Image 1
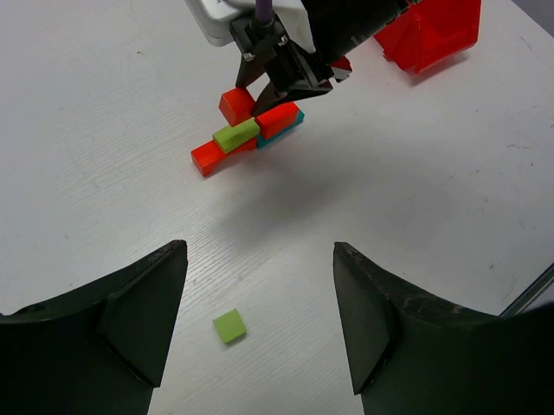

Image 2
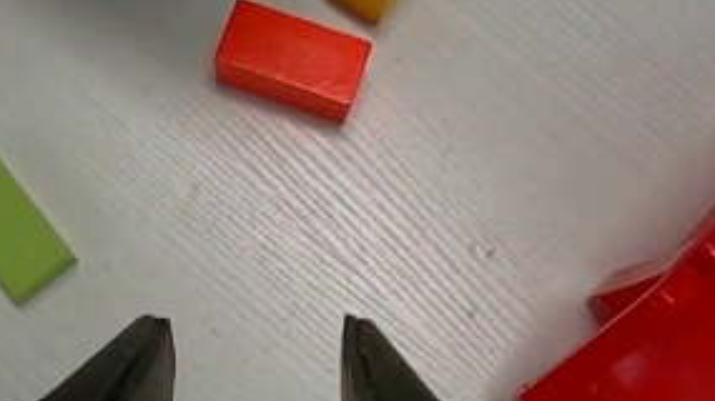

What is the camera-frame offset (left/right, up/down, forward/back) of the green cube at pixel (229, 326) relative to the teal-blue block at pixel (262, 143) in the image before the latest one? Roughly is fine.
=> 31 millimetres to the left; 198 millimetres down; 80 millimetres back.
